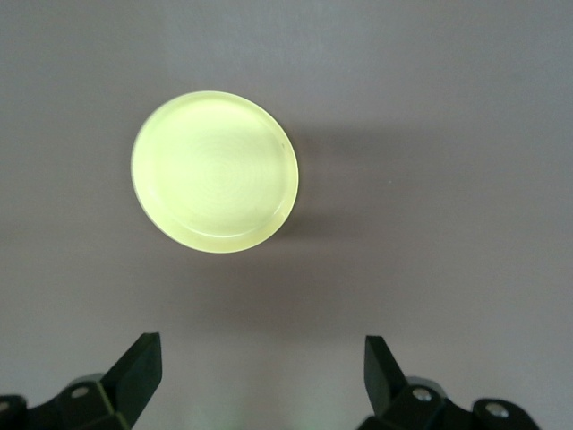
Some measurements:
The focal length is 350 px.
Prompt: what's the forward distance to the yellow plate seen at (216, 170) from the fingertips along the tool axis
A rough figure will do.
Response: roughly 247 mm

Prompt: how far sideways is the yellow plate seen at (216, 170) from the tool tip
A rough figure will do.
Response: 70 mm to the left

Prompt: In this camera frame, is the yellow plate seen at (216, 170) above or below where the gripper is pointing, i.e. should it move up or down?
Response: up

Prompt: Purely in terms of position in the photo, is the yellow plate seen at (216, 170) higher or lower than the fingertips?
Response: higher

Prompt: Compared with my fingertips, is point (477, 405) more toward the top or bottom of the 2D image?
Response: bottom

